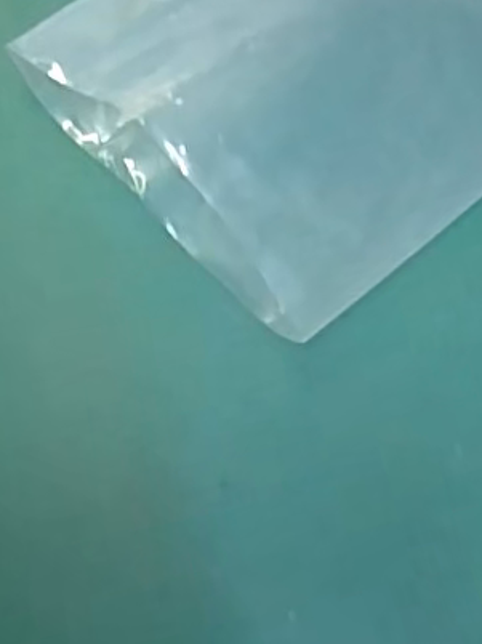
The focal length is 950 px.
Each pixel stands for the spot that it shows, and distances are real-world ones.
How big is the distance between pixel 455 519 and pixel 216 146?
121 mm

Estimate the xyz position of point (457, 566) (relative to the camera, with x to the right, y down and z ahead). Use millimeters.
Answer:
(57, 64, 261)

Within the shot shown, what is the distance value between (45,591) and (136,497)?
3.4cm

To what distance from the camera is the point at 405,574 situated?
0.26 meters

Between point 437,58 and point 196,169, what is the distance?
0.10 metres

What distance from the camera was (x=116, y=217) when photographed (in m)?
0.29

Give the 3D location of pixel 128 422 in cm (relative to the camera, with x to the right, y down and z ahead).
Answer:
(-3.2, 2.8, 27.3)

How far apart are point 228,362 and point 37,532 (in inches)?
2.76

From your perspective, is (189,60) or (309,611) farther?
(189,60)

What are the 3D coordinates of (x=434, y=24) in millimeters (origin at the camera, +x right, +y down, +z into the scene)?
(64, -99, 310)

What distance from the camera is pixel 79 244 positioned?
0.960ft

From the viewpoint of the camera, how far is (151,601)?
0.26 meters

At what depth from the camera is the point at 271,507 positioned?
0.27m

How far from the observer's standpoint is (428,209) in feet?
0.93

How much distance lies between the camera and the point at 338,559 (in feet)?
0.85

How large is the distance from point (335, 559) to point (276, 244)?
0.281ft

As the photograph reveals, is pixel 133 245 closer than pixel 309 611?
No

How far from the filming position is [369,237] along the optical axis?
27.5 centimetres

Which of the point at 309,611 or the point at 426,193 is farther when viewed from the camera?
the point at 426,193

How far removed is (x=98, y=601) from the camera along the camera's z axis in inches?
10.11

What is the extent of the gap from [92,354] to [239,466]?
54 millimetres
